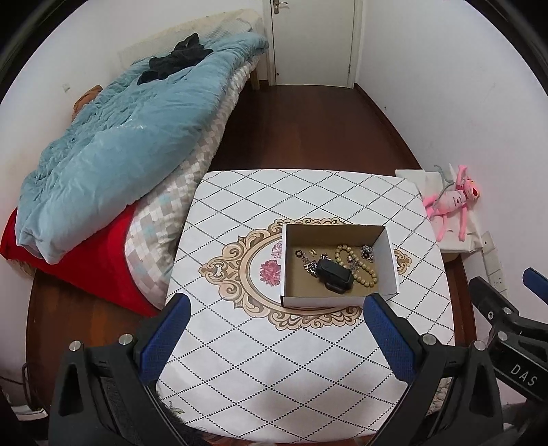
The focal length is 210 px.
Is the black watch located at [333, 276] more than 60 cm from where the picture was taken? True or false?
false

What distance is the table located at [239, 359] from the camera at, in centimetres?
28.7

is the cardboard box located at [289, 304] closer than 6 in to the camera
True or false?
false

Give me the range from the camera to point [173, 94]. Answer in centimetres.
48.3

